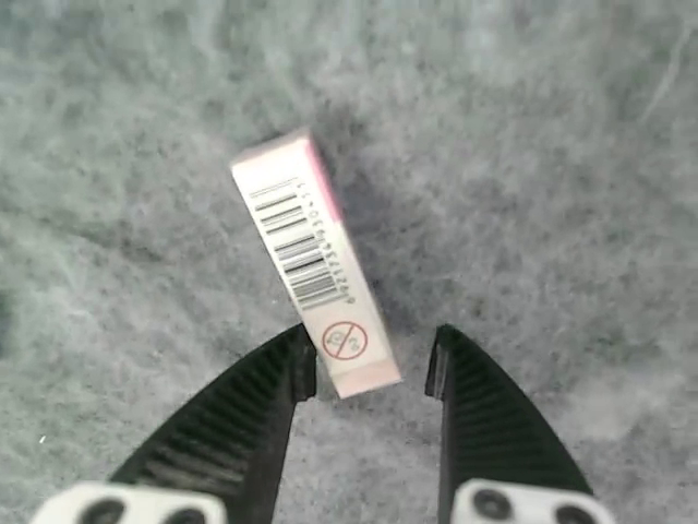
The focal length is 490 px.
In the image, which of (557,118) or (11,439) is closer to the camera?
(557,118)

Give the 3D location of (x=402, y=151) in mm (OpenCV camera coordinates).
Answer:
(10, -25, 108)

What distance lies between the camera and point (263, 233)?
10.7cm

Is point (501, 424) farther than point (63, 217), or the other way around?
point (63, 217)

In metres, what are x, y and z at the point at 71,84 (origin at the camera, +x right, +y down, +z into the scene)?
(-0.061, -0.038, 0.105)

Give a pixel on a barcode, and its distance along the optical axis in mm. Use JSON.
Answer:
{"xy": [311, 263], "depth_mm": 110}

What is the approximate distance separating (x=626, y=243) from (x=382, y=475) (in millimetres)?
93

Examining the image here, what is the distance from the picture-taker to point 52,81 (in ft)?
0.343

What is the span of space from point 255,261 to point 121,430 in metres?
0.070

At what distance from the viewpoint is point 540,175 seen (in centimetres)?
11.0

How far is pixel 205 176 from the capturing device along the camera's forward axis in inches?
4.40

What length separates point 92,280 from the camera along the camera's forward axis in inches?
4.86

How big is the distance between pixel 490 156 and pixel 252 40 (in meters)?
0.056

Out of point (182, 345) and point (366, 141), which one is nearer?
point (366, 141)

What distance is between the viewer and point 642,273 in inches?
4.68

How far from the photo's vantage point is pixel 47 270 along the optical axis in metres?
0.123

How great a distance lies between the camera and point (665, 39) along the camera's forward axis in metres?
0.099

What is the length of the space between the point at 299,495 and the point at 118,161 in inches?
4.28
